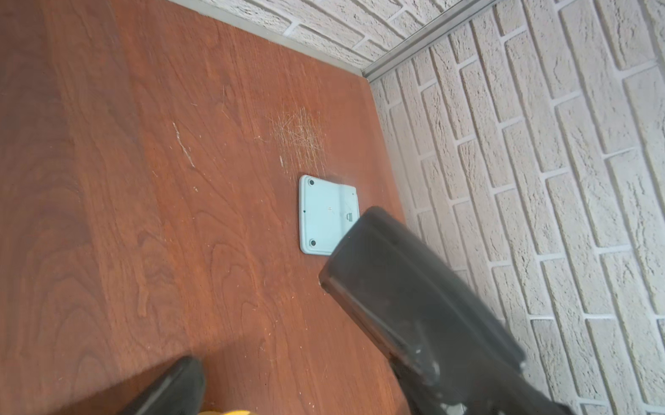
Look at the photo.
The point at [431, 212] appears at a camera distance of 27.5 in.
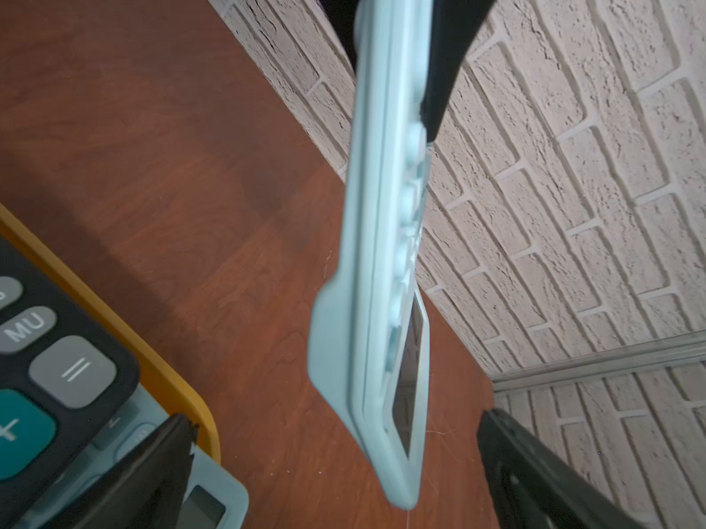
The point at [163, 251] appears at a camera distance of 10.2 in.
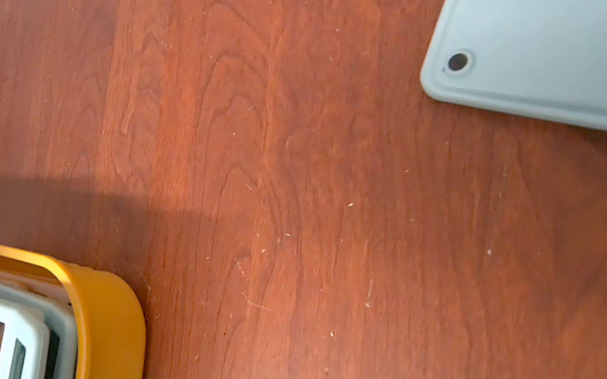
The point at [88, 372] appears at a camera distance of 7.3 in.
